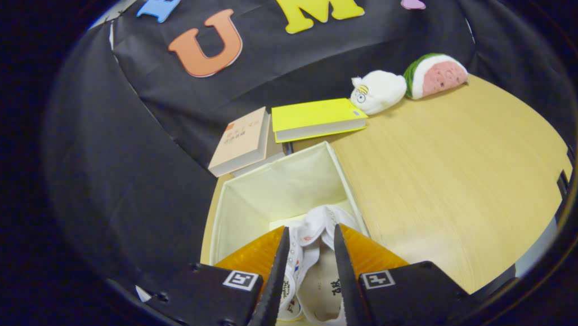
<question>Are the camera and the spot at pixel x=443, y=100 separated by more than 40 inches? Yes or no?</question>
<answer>no</answer>
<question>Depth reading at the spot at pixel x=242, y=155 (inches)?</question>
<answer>about 16.6 inches</answer>
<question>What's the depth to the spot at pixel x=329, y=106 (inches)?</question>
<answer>about 20.8 inches</answer>
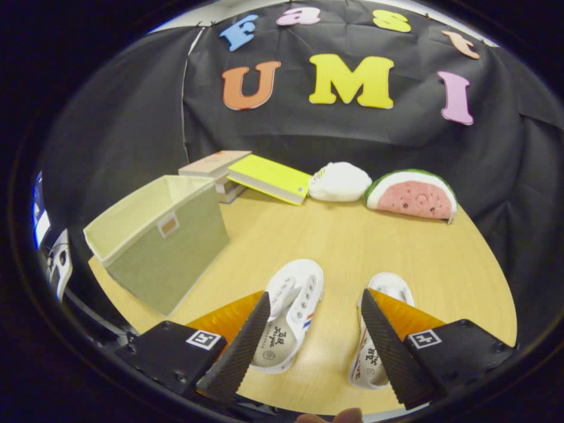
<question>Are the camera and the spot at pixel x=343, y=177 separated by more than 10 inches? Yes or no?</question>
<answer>yes</answer>
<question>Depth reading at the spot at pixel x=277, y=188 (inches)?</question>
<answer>about 21.9 inches</answer>
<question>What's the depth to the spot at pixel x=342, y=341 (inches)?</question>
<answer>about 7.1 inches</answer>
